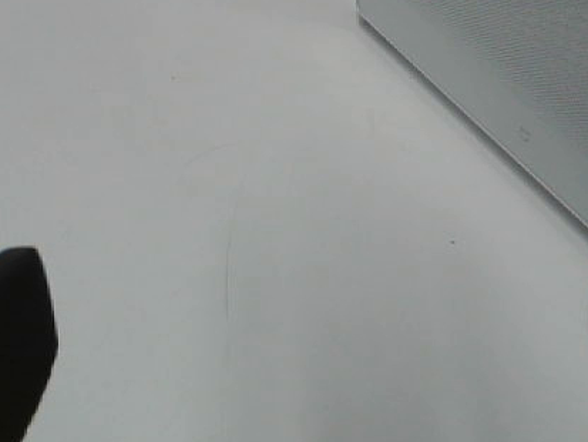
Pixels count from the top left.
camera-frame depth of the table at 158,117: 48.6 cm
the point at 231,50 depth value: 52.5 cm
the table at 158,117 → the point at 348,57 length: 14.7 cm
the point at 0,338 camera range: 10.6 cm
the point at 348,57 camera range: 51.7 cm
